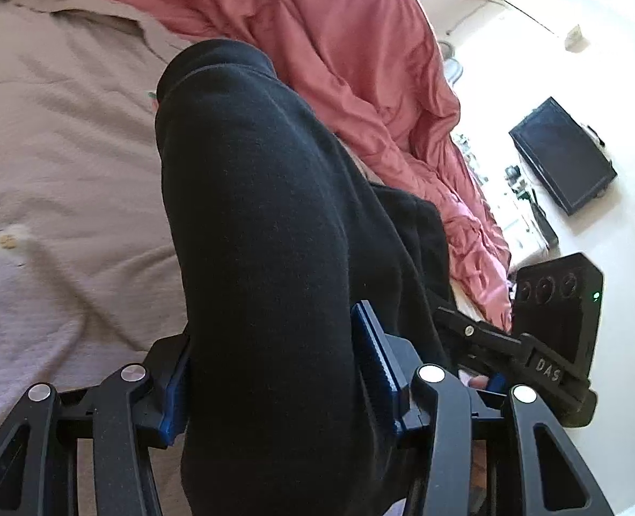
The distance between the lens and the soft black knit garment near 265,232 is 9.3 centimeters.
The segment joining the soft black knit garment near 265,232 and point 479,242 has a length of 98.0 centimeters.
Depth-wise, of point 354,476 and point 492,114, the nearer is point 354,476.
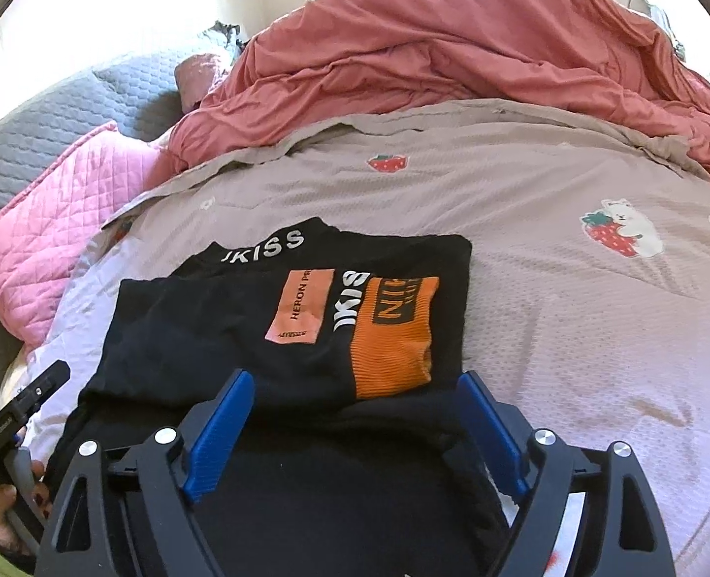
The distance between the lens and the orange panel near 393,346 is 17.6 centimeters.
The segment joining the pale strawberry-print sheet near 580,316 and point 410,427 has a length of 14.5 centimeters.
